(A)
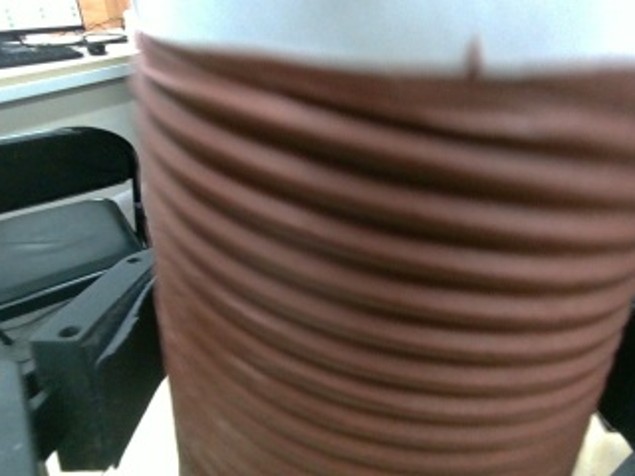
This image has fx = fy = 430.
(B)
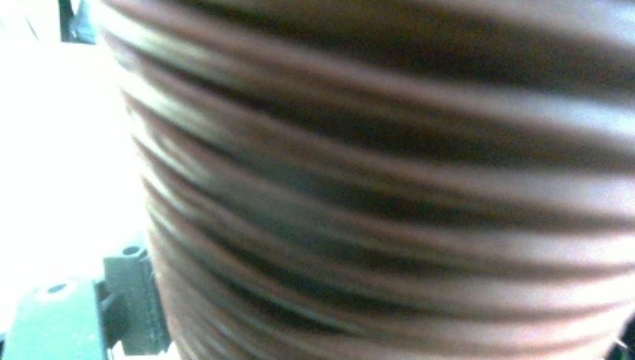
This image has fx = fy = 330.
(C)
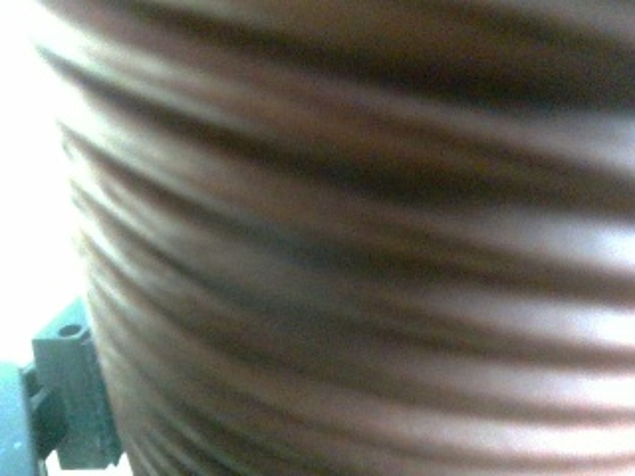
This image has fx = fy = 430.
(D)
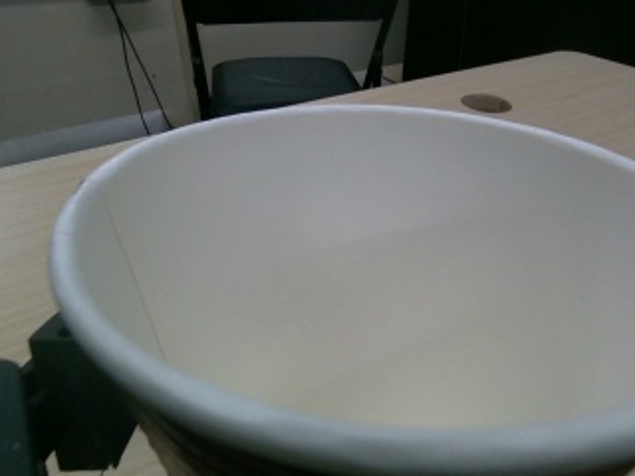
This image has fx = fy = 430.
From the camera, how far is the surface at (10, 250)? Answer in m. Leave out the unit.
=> 0.25
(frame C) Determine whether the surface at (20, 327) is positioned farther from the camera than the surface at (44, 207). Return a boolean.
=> false
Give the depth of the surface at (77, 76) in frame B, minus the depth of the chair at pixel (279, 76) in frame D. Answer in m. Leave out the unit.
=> -0.81
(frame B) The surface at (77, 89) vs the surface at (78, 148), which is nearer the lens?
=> surface at (78, 148)
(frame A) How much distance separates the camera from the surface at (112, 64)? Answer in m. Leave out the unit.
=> 1.53
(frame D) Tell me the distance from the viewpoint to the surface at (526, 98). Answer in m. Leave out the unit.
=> 0.44
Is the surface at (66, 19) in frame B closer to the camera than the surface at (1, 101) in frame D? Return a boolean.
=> true
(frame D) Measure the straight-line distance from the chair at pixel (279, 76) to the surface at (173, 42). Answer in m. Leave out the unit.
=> 0.45
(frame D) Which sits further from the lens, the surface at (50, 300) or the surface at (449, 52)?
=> surface at (449, 52)
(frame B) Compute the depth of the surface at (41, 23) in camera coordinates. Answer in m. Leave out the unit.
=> 1.27
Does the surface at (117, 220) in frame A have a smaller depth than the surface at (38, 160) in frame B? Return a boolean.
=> false
